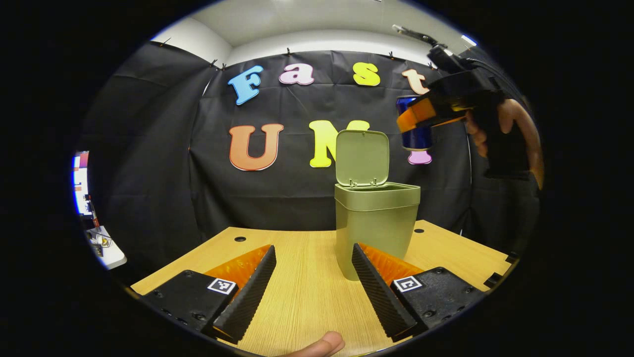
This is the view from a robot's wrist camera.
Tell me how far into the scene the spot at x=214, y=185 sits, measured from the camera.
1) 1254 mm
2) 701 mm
2
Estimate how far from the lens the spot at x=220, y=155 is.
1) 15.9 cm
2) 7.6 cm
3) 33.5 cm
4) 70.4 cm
4
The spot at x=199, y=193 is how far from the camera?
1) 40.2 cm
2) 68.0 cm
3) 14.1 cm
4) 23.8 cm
2
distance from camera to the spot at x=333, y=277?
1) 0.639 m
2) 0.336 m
2
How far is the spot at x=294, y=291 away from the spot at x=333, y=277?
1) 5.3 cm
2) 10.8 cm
2
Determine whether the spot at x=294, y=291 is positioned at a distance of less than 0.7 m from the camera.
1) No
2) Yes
2
